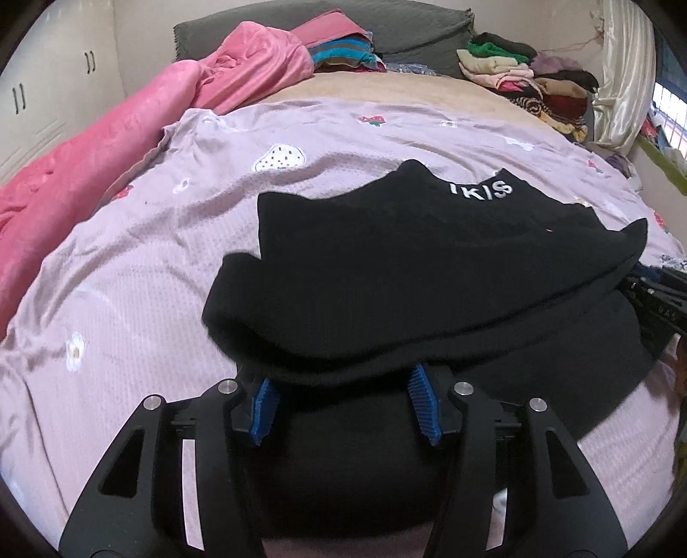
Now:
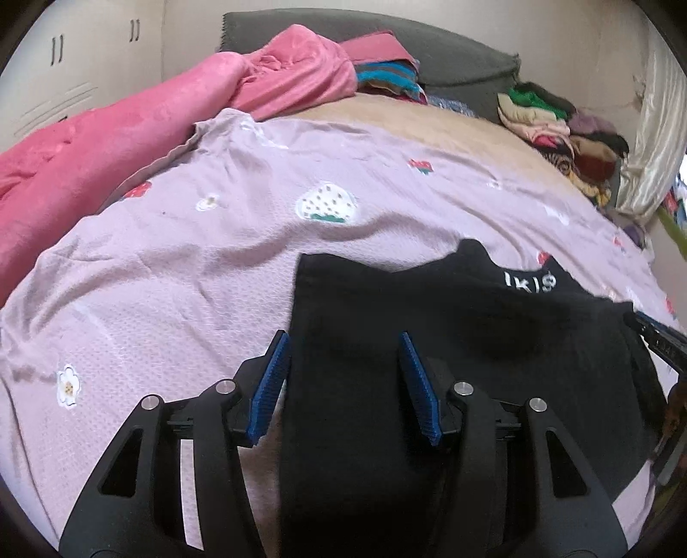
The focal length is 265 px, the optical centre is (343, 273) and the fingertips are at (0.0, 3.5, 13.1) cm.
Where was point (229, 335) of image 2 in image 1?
[201, 266]
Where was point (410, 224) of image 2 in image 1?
[353, 160]
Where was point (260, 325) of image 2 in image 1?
[225, 253]
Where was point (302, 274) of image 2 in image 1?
[260, 211]
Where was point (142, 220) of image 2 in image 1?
[129, 212]
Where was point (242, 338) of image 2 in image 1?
[212, 266]
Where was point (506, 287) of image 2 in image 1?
[451, 195]
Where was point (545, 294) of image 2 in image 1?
[499, 199]
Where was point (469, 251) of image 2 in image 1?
[408, 169]
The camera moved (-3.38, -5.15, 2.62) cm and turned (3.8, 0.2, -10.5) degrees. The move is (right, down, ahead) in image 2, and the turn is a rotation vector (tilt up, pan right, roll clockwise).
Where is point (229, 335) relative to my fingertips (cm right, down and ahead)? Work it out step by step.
In image 1: (201, 266)
Lens distortion: too large to triangulate
Depth ≈ 15.1 cm
Right of the camera ≈ -7.0 cm
Down from the camera ≈ 3.9 cm
From the fingertips = (right, down, depth) - fingertips = (-7.0, 3.9, 15.1) - (0.0, 3.5, 13.1) = (-7.0, 0.4, 2.0) cm
Is that point where the fingertips would close? no
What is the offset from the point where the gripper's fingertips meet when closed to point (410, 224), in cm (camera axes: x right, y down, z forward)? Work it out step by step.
In image 1: (353, 160)
Lens distortion: too large to triangulate
Depth ≈ 24.2 cm
Right of the camera ≈ 6.4 cm
Down from the camera ≈ -4.6 cm
From the fingertips = (right, down, depth) - fingertips = (6.4, -4.6, 24.2) - (0.0, 3.5, 13.1) = (6.4, -8.1, 11.1) cm
Is that point where the fingertips would close? no
